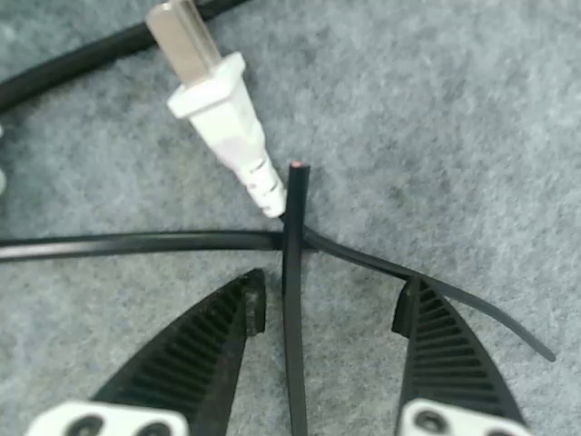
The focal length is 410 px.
| the surface at x=475, y=391 distance from viewpoint | 3.3 in |
| the surface at x=563, y=109 camera range | 5.3 in |
| the surface at x=132, y=111 distance from viewpoint | 4.0 in |
| closer: the surface at x=149, y=213 or the surface at x=290, y=394 | The surface at x=149, y=213 |
| line length the surface at x=475, y=391 to the surface at x=149, y=213 | 3.4 in |
| dist the surface at x=132, y=111 to the surface at x=241, y=140 | 1.2 in |
| the surface at x=241, y=140 depth | 3.7 in |
